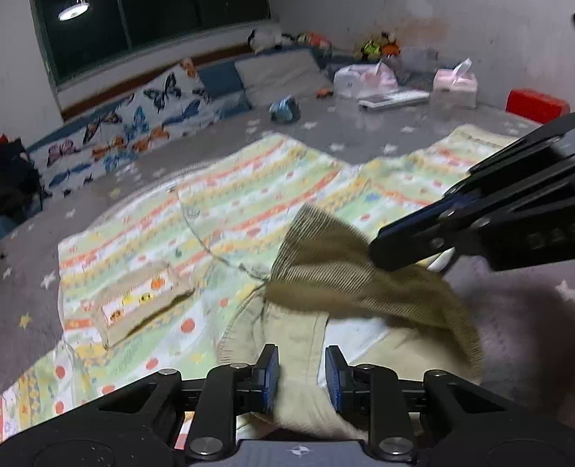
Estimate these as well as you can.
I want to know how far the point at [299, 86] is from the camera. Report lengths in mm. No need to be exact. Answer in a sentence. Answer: The point at [299, 86] lies at roughly 2065 millimeters from the camera.
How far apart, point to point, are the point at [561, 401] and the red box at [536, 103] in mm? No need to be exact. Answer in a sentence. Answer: As the crow flies, the point at [561, 401] to the red box at [536, 103] is 1505 millimeters.
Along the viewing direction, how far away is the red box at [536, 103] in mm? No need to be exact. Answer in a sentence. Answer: The red box at [536, 103] sits 1052 millimeters from the camera.
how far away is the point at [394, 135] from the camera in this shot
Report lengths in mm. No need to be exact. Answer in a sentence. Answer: In this image, the depth of the point at [394, 135] is roughly 432 millimeters.
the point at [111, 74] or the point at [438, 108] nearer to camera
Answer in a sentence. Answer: Between the point at [111, 74] and the point at [438, 108], the one that comes first in depth is the point at [438, 108].
